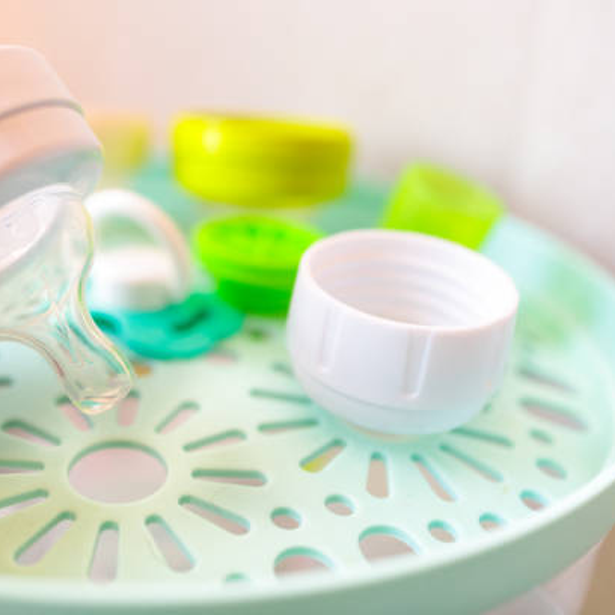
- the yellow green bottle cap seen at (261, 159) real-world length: 4.3 cm
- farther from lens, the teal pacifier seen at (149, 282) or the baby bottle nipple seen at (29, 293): the teal pacifier
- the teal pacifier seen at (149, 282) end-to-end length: 4.5 cm
